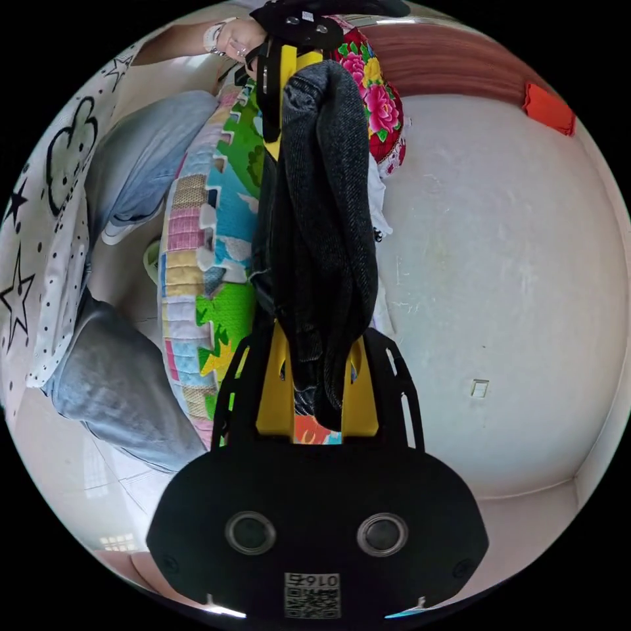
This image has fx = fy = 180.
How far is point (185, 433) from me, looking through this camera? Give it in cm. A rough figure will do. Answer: It's 29 cm away.
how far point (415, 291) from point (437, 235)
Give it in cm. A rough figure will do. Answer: Looks like 33 cm.
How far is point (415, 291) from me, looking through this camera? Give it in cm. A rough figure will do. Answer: Roughly 92 cm.
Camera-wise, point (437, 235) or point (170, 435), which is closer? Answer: Should be point (170, 435).
